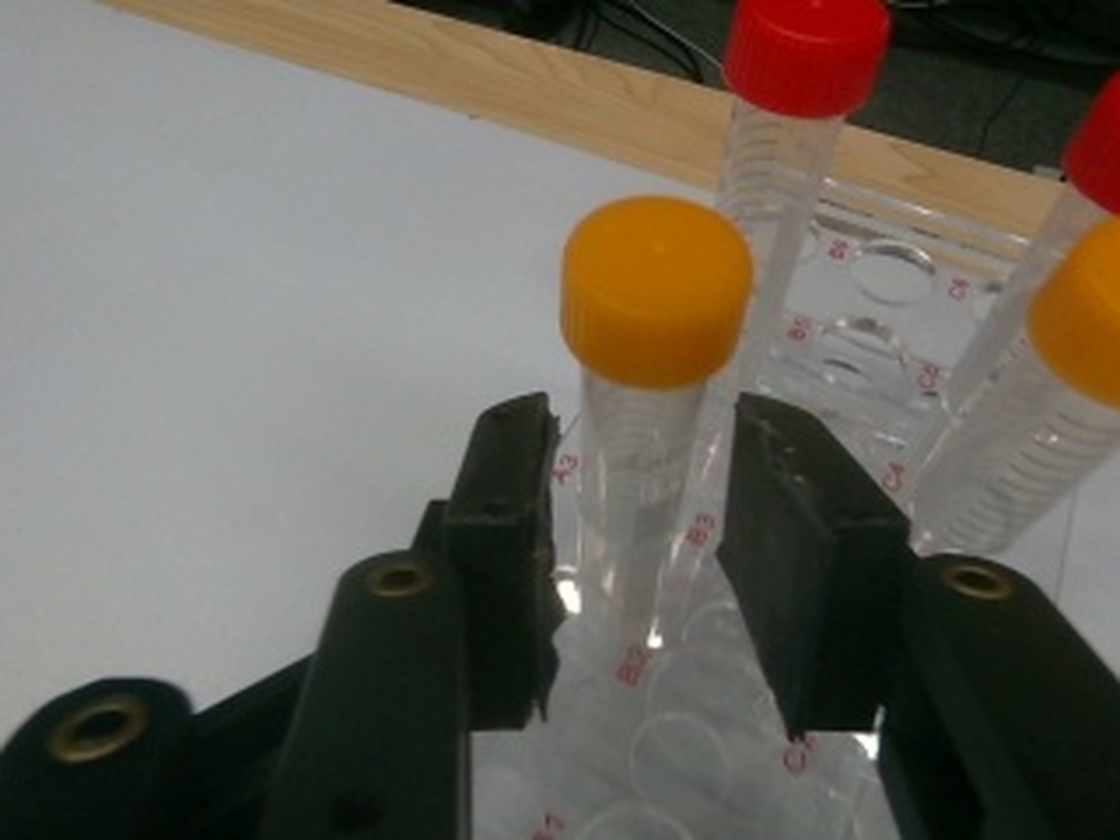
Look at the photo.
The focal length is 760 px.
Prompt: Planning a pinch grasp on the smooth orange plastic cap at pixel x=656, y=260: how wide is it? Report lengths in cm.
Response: 1.9 centimeters

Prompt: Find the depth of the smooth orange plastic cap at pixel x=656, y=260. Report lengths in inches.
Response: 3.2 inches

